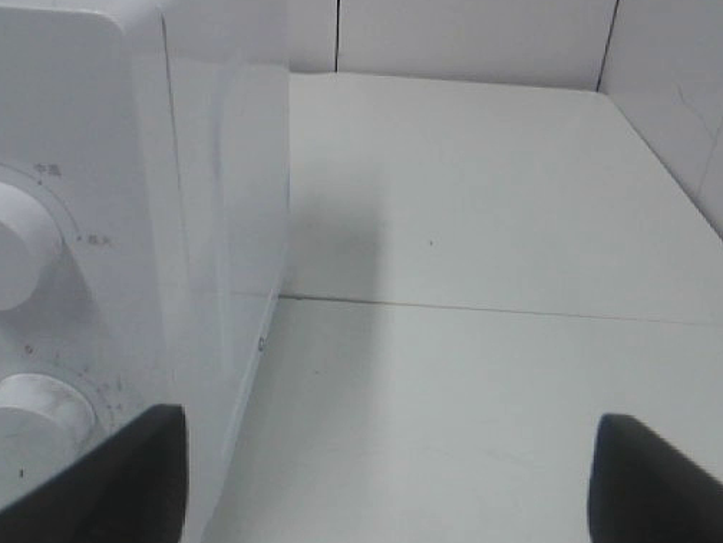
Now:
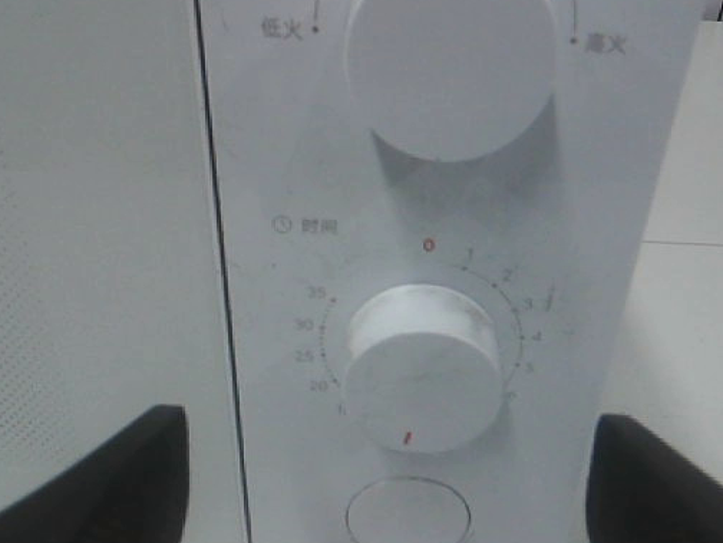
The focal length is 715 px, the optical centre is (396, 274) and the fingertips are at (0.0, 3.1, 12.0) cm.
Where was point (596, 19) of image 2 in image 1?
[89, 228]
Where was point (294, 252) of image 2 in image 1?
out of view
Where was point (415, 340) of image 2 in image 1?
[4, 412]
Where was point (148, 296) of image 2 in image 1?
out of view
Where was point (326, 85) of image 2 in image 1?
out of view
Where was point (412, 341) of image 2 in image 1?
[2, 412]
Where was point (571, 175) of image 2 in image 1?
[106, 310]
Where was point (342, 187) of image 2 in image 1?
out of view
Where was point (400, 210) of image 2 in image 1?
[3, 328]
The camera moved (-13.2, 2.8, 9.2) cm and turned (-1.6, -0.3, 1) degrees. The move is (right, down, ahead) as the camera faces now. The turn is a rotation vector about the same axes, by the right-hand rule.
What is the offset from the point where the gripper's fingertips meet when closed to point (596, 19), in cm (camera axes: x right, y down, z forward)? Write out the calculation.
Match in image 1: (89, 228)
Lens distortion: small
Without the rotation = (89, 228) rotated by (1.6, 0.3, -1) degrees = (92, 213)
Parallax in x = 92 - 596 = -504 px
Pixels from centre = 92 - 396 = -304 px
Depth = (focal length × move right - pixels from centre × move ahead) / parallax = (715 × (-13.2) - (-304) × 9.2) / (-504) = (-9438 - (-2796.8)) / (-504) = -6641.2 / (-504) = 13.2 cm
Right of the camera = (x - centre x) × depth / focal length = (596 - 396) × 13.2 / 715 = 3.7 cm
Down from the camera = (y - centre y) × depth / focal length = (19 - 274) × 13.2 / 715 = -4.7 cm
From the fingertips = (right, down, depth) - fingertips = (3.7, -4.7, 13.2) - (0.0, 3.1, 12.0) = (3.7, -7.8, 1.2) cm
Between the fingers? no
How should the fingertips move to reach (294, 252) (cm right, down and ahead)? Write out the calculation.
Match in image 1: out of view, so can't triangulate
Depth by eye ≈ 16.1 cm
Right of the camera = (x - centre x) × depth / focal length = (294 - 396) × 16.1 / 715 = -2.3 cm
Down from the camera = (y - centre y) × depth / focal length = (252 - 274) × 16.1 / 715 = -0.5 cm
From the fingertips = (right, down, depth) - fingertips = (-2.3, -0.5, 16.1) - (0.0, 3.1, 12.0) = (-2.3, -3.6, 4.1) cm
Between the fingers? no
